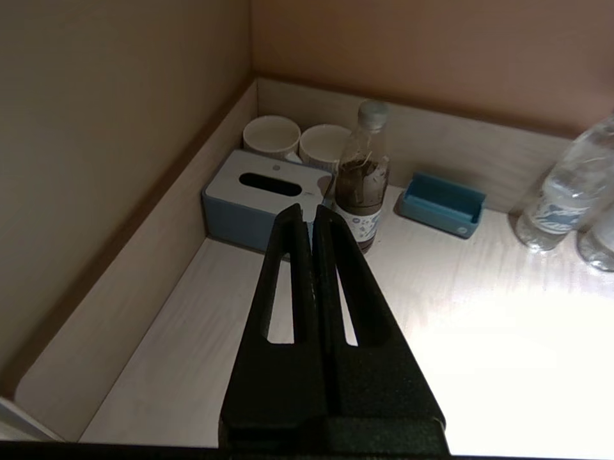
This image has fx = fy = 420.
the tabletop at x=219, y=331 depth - 51.9 cm
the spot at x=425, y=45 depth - 55.4 cm
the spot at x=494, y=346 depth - 53.3 cm
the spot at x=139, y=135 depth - 41.0 cm
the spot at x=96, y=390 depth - 42.9 cm
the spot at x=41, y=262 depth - 32.5 cm
